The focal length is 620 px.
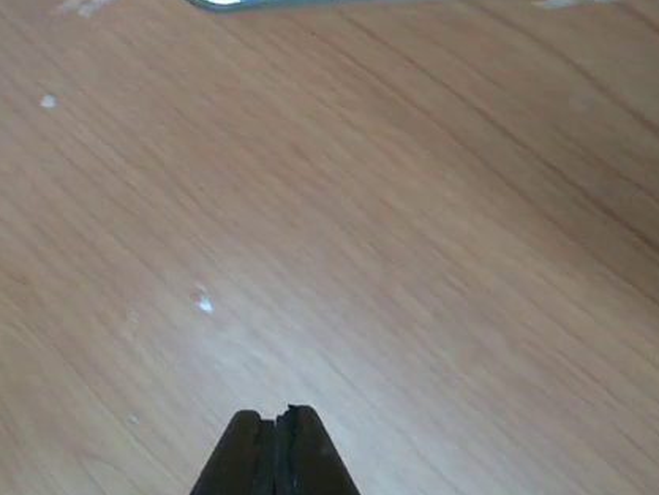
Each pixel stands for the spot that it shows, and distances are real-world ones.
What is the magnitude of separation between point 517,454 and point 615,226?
0.190 feet

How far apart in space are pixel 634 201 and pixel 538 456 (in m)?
0.062

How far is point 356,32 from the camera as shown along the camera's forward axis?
0.526ft

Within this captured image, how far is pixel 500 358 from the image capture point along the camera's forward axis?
0.504ft

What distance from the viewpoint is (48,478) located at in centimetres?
21.9

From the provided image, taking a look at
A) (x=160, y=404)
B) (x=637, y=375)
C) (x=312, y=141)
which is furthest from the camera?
(x=160, y=404)

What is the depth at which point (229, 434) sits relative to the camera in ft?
0.262

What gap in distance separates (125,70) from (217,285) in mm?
75

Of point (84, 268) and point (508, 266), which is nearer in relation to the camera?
point (508, 266)

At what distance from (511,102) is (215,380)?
0.113 m

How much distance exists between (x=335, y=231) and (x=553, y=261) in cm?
5.4

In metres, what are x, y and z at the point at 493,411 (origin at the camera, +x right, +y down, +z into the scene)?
(0.039, 0.039, 0.155)

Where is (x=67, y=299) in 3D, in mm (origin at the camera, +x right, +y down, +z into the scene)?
(-91, 18, 208)

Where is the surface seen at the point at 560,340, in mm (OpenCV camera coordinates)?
(52, 21, 148)

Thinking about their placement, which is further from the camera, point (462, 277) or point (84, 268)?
point (84, 268)

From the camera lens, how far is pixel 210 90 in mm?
179

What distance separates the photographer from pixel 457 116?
0.152 m

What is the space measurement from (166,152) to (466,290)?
0.098 metres

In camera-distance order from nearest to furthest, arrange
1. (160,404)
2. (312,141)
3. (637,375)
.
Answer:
(637,375)
(312,141)
(160,404)

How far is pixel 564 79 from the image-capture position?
14.3 centimetres

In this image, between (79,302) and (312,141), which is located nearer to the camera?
(312,141)

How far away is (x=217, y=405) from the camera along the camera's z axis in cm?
18.7

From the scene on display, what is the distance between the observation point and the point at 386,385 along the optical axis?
165 millimetres
